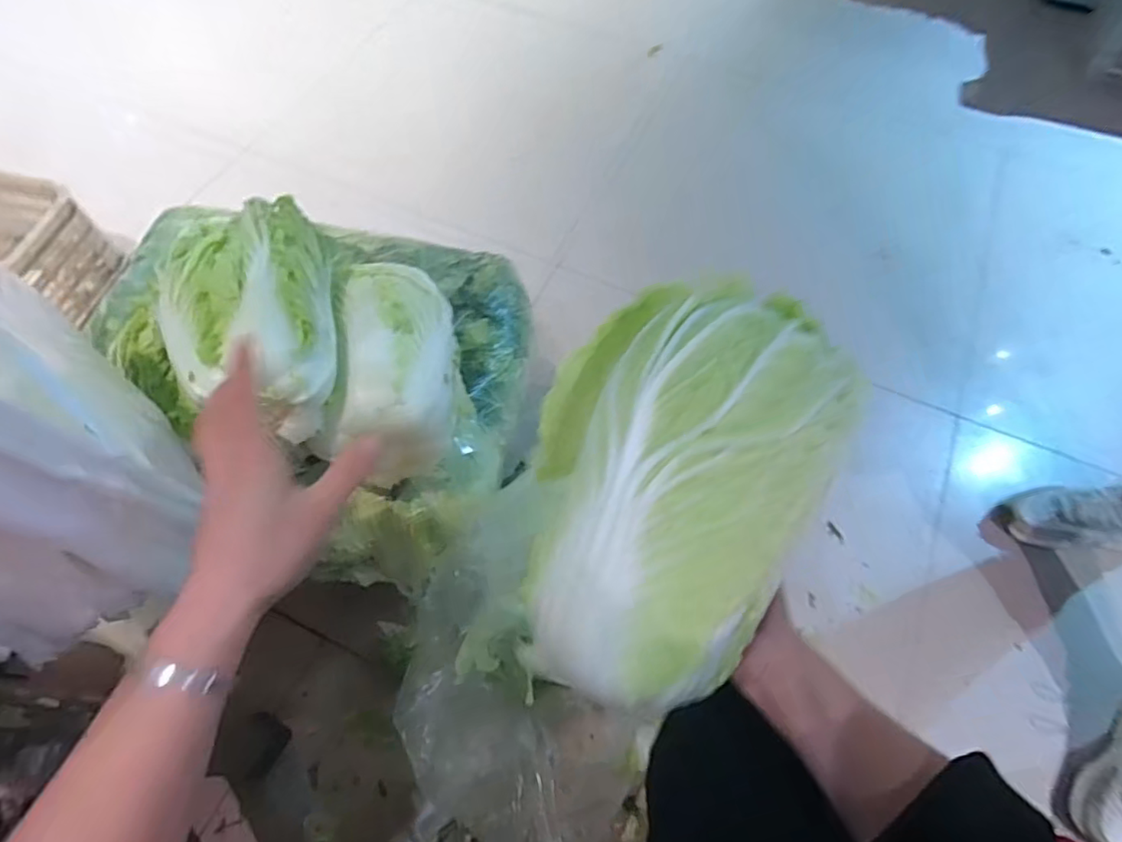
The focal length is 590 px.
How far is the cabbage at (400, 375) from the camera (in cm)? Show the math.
Edges: (404, 264), (387, 489)
True span ≈ 25.0 cm
Span in the image = √((404 - 387)² + (489 - 264)²) = 226 px
Distance from the camera = focal length × true span / span in the image = 590 × 25.0 / 226 = 65.3 cm
